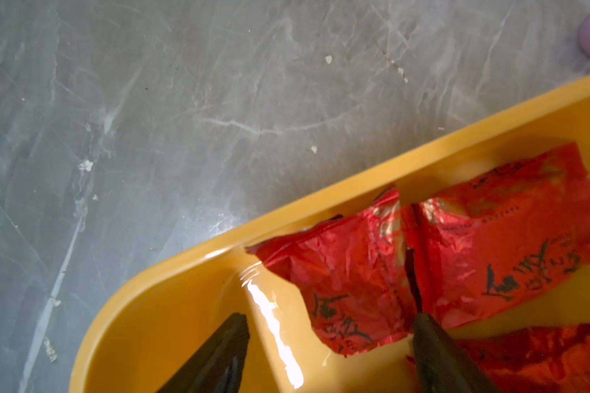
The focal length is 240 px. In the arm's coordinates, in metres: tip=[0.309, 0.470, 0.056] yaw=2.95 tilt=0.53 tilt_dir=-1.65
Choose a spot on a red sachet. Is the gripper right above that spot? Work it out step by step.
Red sachet: pixel (341, 260)
Going straight down, the gripper lands at: (325, 326)
Gap right in the image: about 0.006 m
Gap up in the image: about 0.027 m
Image right, in the arm's axes = (cos(yaw), sin(yaw)) = (cos(2.95), sin(2.95)) = (-0.982, 0.190)
Image up, in the arm's axes = (-sin(yaw), cos(yaw)) = (-0.190, -0.982)
Move = gap right * image right + gap up * image up = 0.006 * (-0.982, 0.190) + 0.027 * (-0.190, -0.982) = (-0.011, -0.025) m
Goal = tip + move = (0.309, 0.470) + (-0.011, -0.025) = (0.298, 0.445) m
Distance to move = sqrt((-0.011)^2 + (-0.025)^2) = 0.027 m
Lined up (within 0.02 m)? 0.027 >= 0.02, so no
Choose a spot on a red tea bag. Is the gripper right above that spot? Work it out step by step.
Red tea bag: pixel (545, 363)
Going straight down, the gripper lands at: (325, 326)
Gap right in the image: about 0.092 m
Gap up in the image: about -0.017 m
Image right, in the arm's axes = (cos(yaw), sin(yaw)) = (cos(2.95), sin(2.95)) = (-0.982, 0.190)
Image up, in the arm's axes = (-sin(yaw), cos(yaw)) = (-0.190, -0.982)
Move = gap right * image right + gap up * image up = 0.092 * (-0.982, 0.190) + (-0.017) * (-0.190, -0.982) = (-0.087, 0.034) m
Goal = tip + move = (0.309, 0.470) + (-0.087, 0.034) = (0.222, 0.504) m
Distance to move = sqrt((-0.087)^2 + 0.034^2) = 0.093 m
Lined up (within 0.02 m)? 0.093 >= 0.02, so no
